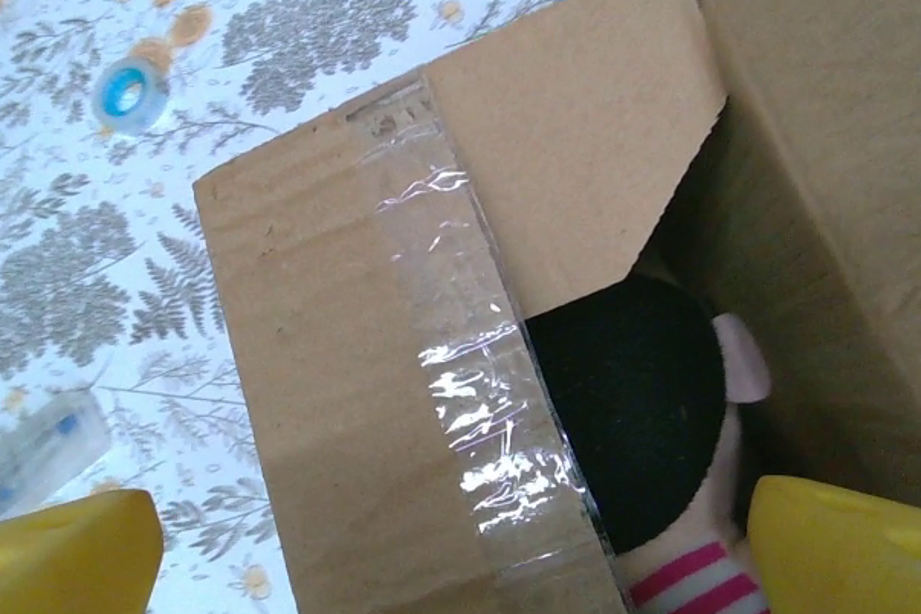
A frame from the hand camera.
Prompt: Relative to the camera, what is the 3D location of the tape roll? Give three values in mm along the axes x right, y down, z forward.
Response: -202, -138, 391

